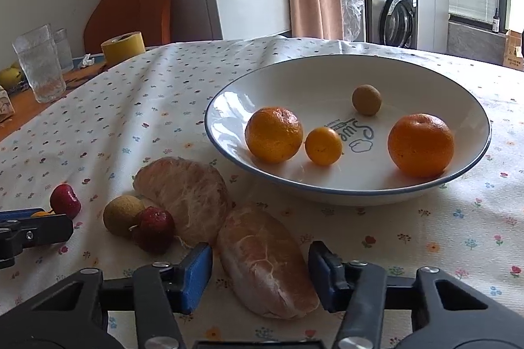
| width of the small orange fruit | 1.0 inches |
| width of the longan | 1.0 inches |
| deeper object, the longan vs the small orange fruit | The longan |
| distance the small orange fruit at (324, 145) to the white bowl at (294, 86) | 4.3 inches |
